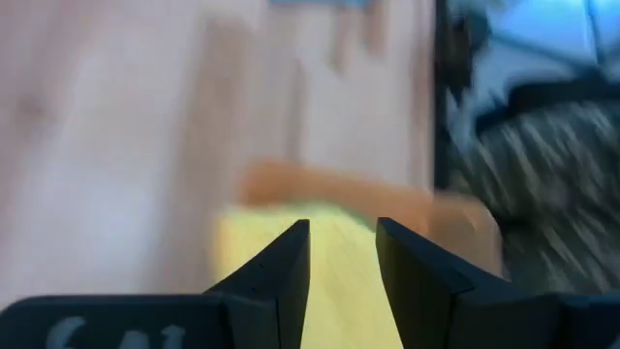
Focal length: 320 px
Operator: Determine if the end effector, advanced 20 centimeters along its pointing direction, would still be short of the orange tray located at (320, 185). Write 1 for yes and 0 for no.
Robot: 0
Operator: Check whether the end effector's approach axis comes within 3 centimeters of the orange tray located at (320, 185). Write 1 for yes and 0 for no.
Robot: 0
